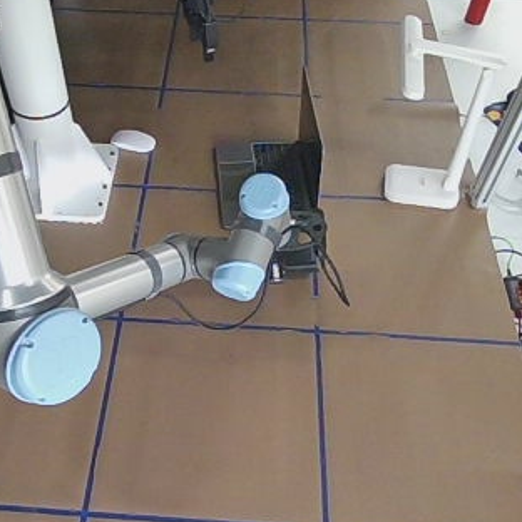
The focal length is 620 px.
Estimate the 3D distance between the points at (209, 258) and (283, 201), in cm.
14.7
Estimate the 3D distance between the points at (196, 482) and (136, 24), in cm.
150.1
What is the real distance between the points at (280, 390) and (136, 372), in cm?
27.5
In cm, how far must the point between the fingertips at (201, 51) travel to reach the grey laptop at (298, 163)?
34.5
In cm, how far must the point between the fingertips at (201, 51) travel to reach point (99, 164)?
35.1
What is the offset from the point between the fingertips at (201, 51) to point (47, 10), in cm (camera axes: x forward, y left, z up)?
-29.0, 28.3, -6.3
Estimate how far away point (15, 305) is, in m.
0.672
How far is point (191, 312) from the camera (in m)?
1.261
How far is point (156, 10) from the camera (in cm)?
195.2
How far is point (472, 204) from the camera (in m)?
1.433
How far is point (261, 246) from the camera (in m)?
0.974
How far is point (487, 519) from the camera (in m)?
1.017
